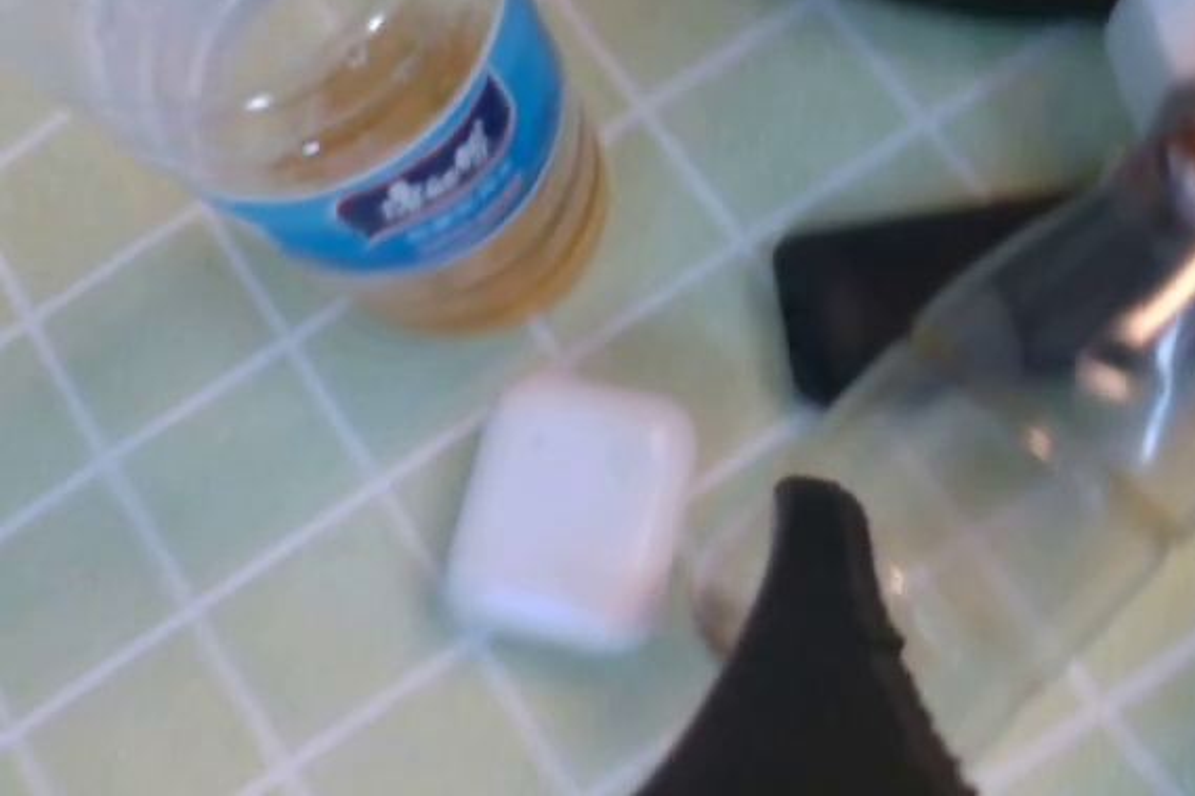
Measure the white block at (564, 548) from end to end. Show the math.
True size ≈ 5.1 cm
Opposite edges: (544, 639), (601, 387)
Size in the image = √((601 − 544)² + (639 − 387)²) = 258 px
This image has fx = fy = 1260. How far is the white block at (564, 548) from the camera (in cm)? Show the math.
Distance = focal length × true size ÷ size in the image = 1260 × 5.1 ÷ 258 = 24.9 cm
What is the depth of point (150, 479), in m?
0.286
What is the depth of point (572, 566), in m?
0.248
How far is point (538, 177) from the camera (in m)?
0.219
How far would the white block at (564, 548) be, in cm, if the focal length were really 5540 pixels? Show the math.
Distance = focal length × true size ÷ size in the image = 5540 × 5.1 ÷ 258 = 109.5 cm
